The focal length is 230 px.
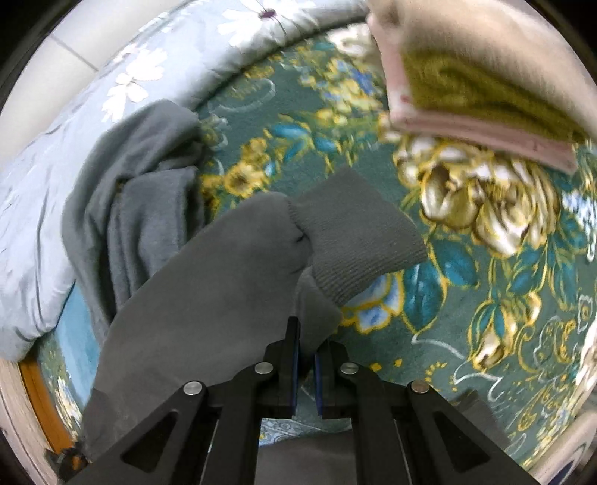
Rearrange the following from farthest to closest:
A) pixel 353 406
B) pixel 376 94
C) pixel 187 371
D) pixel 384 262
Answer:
pixel 376 94
pixel 187 371
pixel 384 262
pixel 353 406

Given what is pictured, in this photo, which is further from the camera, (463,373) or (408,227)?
(463,373)

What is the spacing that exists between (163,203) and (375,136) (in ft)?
0.694

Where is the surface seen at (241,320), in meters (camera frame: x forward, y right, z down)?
(0.154, -0.043, 0.041)

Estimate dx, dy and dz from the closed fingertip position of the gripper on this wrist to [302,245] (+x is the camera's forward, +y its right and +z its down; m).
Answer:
(0.024, -0.001, -0.048)

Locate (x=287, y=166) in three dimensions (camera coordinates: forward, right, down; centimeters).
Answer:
(21.1, -1.5, -9.3)

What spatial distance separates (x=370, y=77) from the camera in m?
0.201

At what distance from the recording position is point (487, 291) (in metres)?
0.157

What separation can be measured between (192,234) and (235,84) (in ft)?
0.737

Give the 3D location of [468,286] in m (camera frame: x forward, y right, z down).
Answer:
(0.163, 0.144, 0.021)

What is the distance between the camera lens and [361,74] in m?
0.204

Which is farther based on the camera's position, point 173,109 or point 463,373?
point 173,109

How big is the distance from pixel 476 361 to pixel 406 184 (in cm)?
17.7

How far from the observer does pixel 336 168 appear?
0.200 m

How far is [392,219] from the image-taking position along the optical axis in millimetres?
128

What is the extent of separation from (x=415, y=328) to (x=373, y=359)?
0.143 feet

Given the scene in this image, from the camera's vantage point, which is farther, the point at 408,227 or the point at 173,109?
the point at 173,109

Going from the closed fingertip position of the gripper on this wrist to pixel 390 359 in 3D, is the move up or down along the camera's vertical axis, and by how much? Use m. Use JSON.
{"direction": "down", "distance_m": 0.046}

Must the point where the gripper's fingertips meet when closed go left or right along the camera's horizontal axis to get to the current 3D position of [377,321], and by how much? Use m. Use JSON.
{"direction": "right", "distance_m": 0.060}

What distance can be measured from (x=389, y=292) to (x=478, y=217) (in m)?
0.114

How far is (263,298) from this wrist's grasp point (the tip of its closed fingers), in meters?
0.041

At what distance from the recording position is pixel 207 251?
16.3 cm

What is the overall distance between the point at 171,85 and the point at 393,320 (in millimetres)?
390

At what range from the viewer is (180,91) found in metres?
0.211

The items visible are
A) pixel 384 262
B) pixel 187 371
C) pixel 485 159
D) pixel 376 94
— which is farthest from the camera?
pixel 376 94

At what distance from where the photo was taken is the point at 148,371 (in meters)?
0.139

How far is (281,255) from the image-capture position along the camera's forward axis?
0.512 ft
